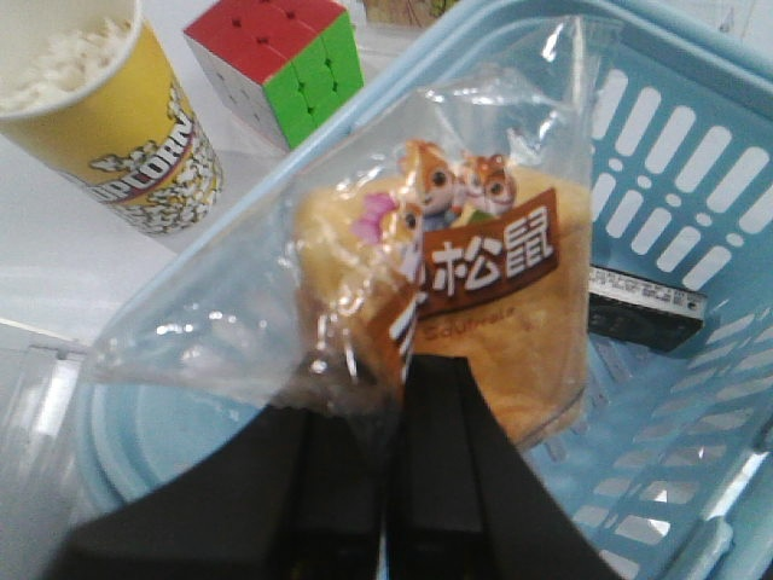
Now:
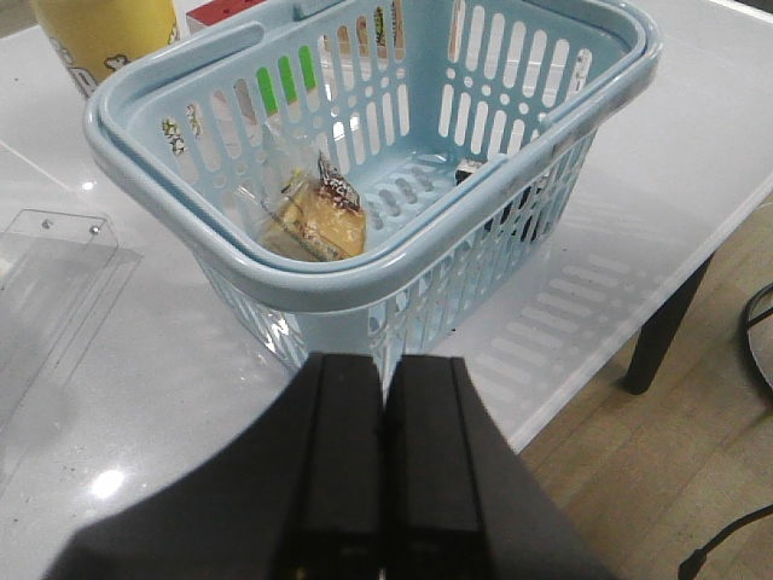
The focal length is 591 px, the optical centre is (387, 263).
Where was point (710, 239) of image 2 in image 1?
out of view
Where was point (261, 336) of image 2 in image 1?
hidden
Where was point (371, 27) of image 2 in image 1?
hidden
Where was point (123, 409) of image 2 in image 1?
out of view
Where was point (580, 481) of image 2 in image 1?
hidden
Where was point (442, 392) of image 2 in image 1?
on the gripper
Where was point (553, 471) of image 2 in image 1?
hidden
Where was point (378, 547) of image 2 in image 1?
on the gripper
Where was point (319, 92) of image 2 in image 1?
hidden
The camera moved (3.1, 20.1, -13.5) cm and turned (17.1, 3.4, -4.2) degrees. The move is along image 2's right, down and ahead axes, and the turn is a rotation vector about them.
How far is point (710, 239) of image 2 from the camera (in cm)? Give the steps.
Match in image 1: out of view, so can't triangulate
Depth ≈ 50.3 cm
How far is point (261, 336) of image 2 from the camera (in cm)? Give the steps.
Match in image 1: hidden, so can't triangulate
Depth ≈ 42.8 cm
